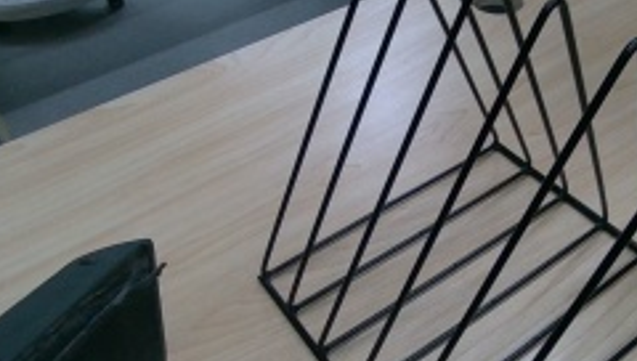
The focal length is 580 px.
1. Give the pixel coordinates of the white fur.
Not found.
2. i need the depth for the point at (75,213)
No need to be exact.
39 cm.
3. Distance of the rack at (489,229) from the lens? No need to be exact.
35 cm.
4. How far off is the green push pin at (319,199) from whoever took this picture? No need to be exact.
Not in this picture.
